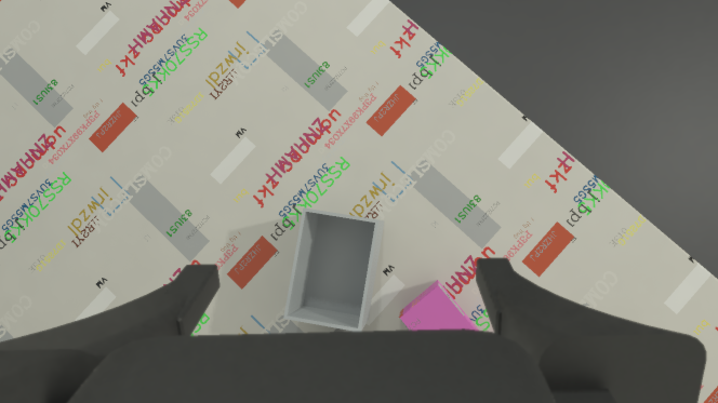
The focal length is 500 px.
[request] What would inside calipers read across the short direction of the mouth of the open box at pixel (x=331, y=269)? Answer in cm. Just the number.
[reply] 5.0
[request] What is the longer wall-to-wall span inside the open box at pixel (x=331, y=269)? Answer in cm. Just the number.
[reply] 7.3
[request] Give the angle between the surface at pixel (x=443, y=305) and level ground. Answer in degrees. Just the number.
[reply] 0
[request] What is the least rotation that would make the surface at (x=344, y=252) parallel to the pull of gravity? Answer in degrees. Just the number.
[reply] 90
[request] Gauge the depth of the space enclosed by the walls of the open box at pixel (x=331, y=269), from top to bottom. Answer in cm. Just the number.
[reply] 4.5
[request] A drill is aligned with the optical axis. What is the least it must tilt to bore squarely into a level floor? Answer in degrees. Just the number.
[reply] 8
